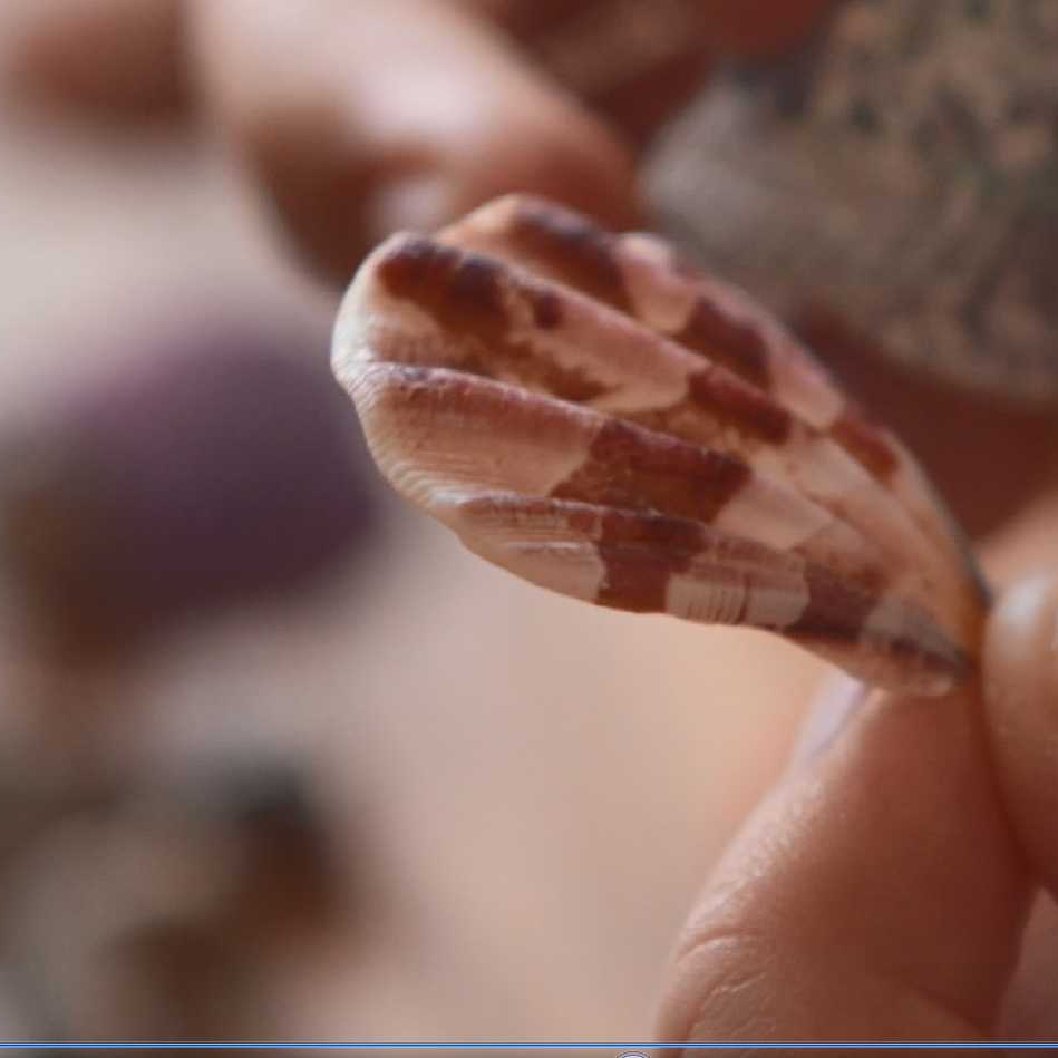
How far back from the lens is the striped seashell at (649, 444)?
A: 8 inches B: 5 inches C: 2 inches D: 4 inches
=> D
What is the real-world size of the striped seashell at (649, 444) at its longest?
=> 1 inch.
